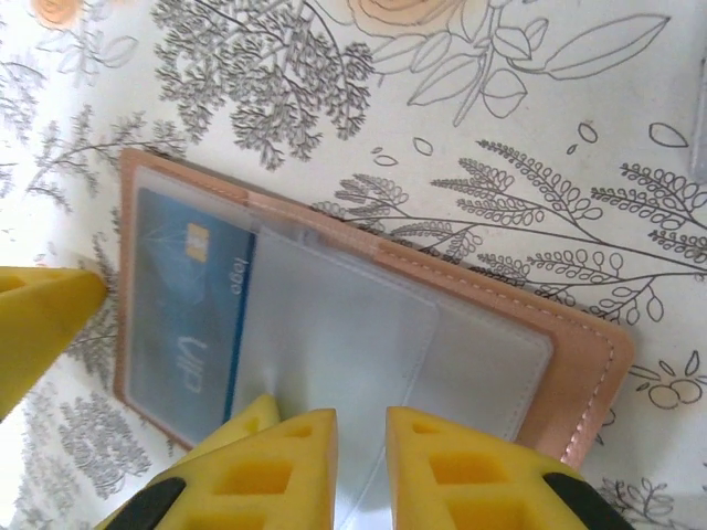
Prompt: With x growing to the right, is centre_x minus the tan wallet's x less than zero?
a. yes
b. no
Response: a. yes

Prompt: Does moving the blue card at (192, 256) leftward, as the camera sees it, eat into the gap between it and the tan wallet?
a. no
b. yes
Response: a. no

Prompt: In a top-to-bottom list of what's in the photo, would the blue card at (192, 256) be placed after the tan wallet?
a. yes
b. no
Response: b. no

